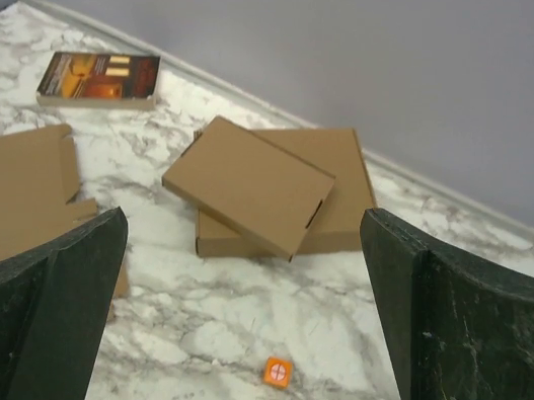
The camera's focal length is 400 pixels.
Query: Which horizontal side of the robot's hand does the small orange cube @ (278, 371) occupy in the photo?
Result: right
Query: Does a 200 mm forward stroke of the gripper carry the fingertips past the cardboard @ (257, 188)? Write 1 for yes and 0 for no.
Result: 0
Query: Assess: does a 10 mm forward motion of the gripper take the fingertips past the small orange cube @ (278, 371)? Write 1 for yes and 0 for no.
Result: 0
